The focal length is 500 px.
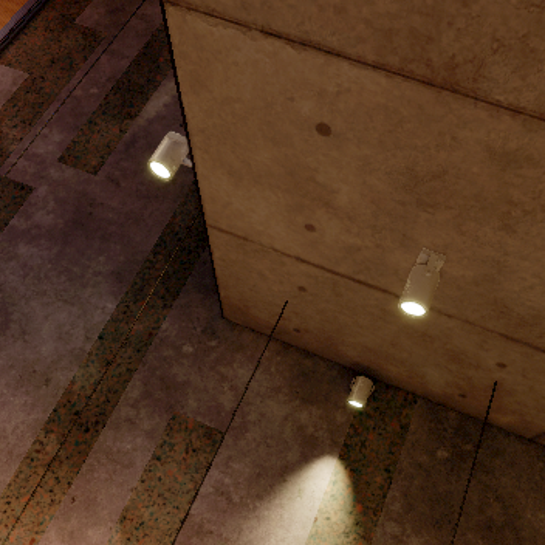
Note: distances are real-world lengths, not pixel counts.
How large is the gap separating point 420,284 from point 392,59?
1.11 m

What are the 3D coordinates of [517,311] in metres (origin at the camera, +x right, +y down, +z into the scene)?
(1.42, 0.25, 2.84)

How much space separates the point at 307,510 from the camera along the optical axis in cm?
389

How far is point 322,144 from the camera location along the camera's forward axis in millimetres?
2468

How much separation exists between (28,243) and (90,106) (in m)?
1.93

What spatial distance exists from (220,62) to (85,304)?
3229 millimetres

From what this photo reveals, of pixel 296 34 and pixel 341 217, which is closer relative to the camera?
pixel 296 34

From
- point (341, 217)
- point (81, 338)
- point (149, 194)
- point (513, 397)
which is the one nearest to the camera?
point (341, 217)

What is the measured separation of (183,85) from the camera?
2.55 metres

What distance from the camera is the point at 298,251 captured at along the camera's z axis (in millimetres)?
3296

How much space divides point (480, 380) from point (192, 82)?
2.84 m

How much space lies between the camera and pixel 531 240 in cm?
238

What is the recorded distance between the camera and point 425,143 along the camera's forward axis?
7.26 ft

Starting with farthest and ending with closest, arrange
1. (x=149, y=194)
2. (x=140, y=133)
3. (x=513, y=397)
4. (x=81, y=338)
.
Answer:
(x=140, y=133)
(x=149, y=194)
(x=81, y=338)
(x=513, y=397)

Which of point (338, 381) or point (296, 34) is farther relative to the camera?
point (338, 381)

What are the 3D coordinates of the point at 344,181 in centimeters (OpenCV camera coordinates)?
(37, -43, 260)

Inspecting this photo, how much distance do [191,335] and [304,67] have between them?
305 centimetres

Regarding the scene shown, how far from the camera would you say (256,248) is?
137 inches

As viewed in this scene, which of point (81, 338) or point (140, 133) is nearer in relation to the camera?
point (81, 338)

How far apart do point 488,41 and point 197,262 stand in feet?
12.2

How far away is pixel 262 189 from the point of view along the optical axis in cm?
293

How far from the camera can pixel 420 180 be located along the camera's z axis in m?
2.38

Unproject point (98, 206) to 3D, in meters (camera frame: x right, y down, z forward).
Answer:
(-1.85, -0.65, 5.47)
